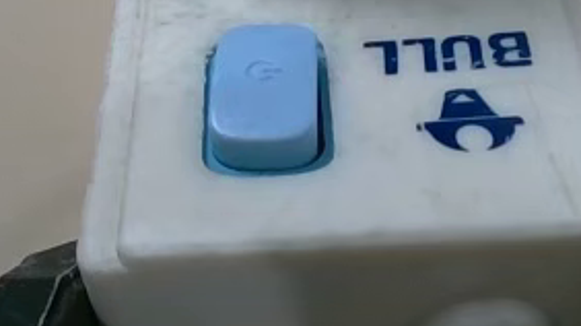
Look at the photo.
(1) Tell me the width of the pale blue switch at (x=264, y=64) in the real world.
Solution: Roughly 1.1cm.
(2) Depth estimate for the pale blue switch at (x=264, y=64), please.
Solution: 8.2cm or so.
